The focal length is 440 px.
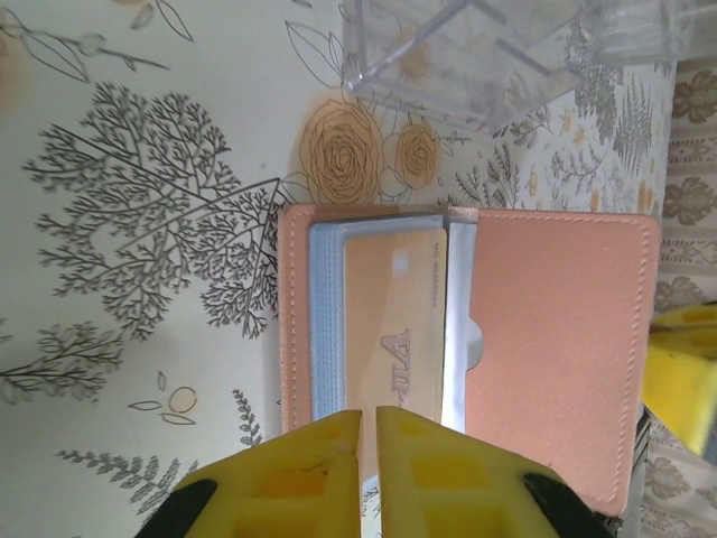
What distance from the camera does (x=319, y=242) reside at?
4.88 inches

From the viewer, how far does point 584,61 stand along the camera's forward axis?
299 mm

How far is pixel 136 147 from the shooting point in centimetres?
10.2

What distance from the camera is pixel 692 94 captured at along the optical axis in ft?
1.906

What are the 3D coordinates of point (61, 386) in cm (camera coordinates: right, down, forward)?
(-6.6, 2.6, 9.5)

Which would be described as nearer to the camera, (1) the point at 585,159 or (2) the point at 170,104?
(2) the point at 170,104

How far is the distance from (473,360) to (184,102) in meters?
0.128

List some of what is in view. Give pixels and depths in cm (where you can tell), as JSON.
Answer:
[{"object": "clear plastic box", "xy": [504, 56]}, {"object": "orange-tan credit card", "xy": [385, 314], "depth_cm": 13.4}]

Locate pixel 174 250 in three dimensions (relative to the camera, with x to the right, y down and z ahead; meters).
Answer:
(-0.048, -0.005, 0.111)

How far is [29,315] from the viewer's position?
3.54 inches

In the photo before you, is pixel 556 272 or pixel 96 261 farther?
pixel 556 272

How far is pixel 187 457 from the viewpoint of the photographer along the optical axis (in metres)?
0.119

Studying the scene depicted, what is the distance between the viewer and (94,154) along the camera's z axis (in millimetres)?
96

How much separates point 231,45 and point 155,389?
0.093m

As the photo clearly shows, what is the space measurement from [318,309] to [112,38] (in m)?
0.082

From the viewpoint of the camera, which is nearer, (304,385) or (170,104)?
(170,104)

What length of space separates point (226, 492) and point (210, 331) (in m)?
0.065

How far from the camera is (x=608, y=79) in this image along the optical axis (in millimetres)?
360
